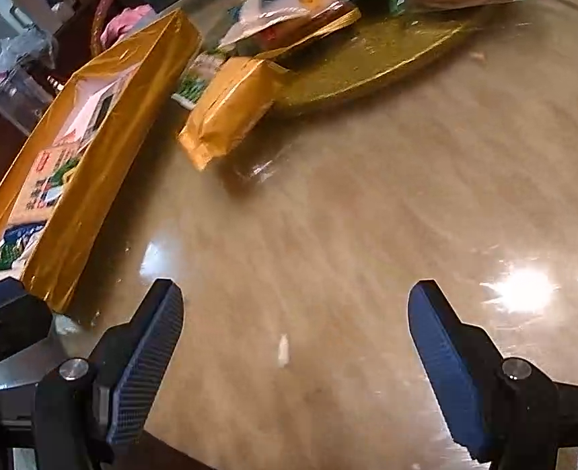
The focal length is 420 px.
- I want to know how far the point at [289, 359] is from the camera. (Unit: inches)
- It's roughly 7.6 in from the lens.
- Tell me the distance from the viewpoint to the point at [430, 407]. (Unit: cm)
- It's roughly 14.7 cm from the lens.
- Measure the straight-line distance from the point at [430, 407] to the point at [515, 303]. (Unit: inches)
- About 2.1 in.
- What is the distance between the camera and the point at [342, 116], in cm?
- It's roughly 25.9 cm from the lens.
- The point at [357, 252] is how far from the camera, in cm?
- Approximately 20.4 cm.
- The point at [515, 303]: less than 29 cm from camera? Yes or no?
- Yes
